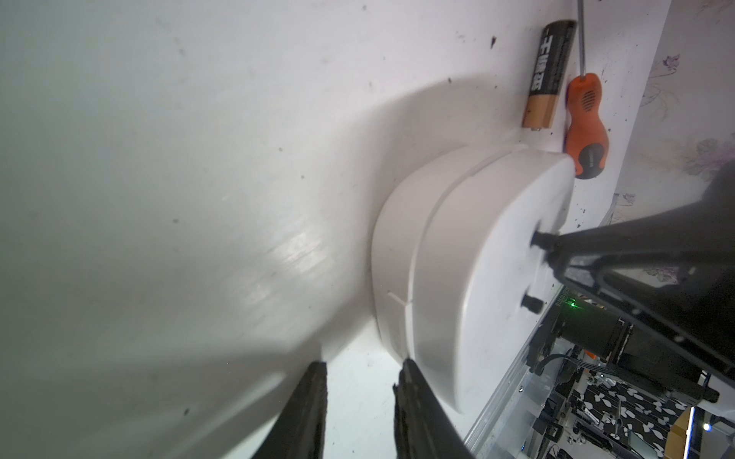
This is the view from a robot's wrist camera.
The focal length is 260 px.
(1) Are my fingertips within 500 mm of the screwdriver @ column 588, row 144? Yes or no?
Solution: Yes
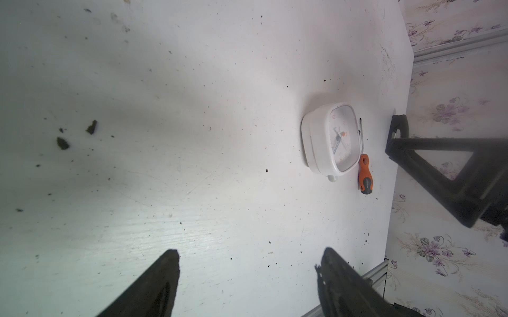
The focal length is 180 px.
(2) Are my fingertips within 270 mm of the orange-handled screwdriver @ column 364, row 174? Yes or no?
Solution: No
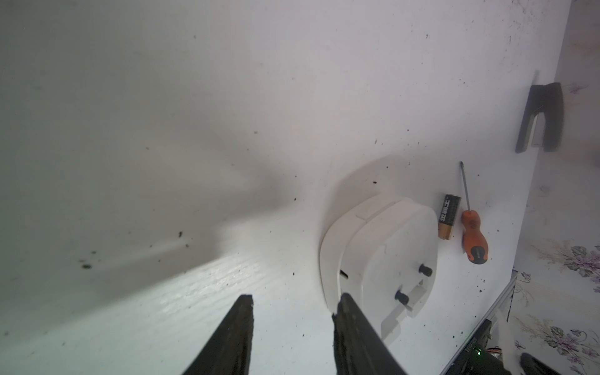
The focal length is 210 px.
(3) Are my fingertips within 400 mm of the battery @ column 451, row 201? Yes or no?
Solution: Yes
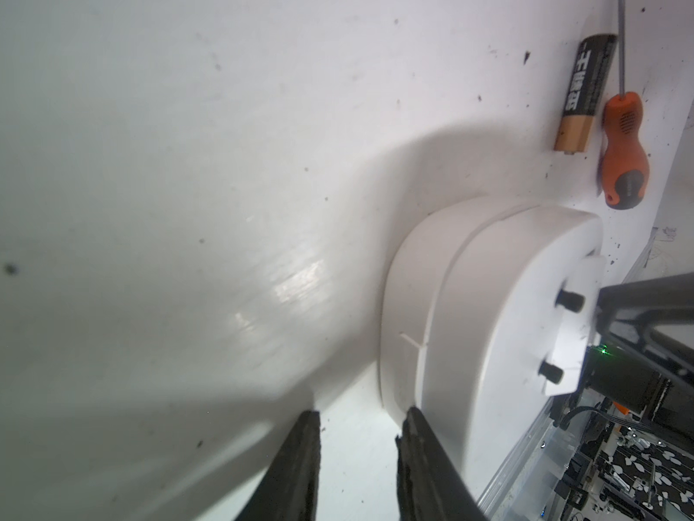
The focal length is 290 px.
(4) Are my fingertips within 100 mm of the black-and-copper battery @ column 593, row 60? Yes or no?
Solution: No
